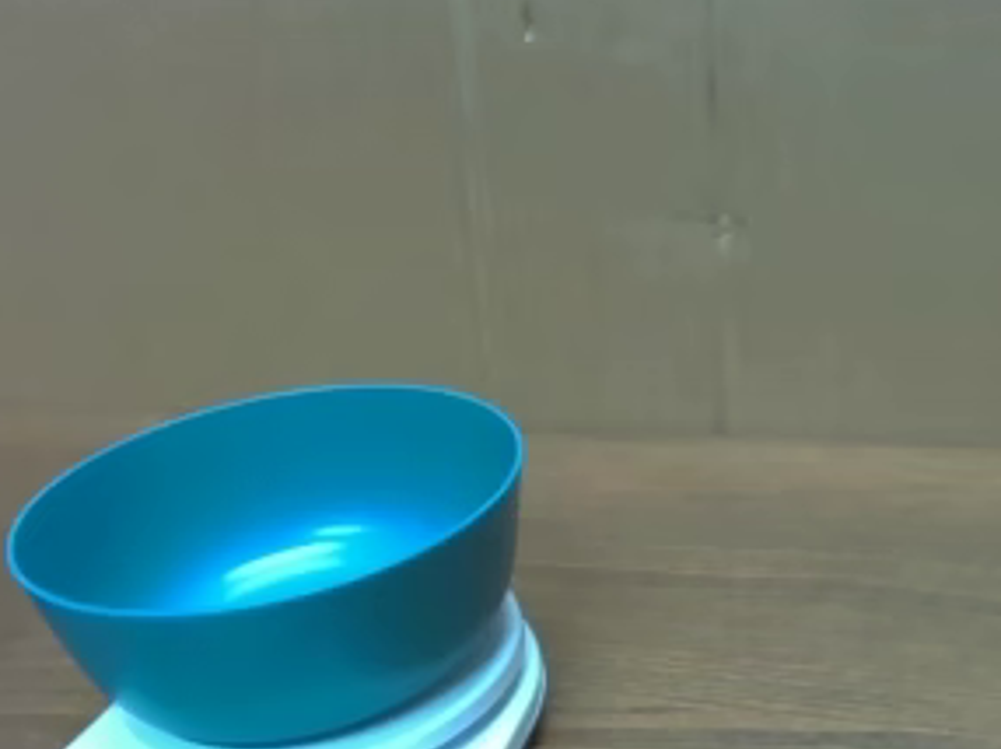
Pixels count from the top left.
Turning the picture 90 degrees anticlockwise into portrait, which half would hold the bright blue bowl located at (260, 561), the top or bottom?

bottom

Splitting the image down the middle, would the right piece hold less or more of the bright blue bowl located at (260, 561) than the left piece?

less

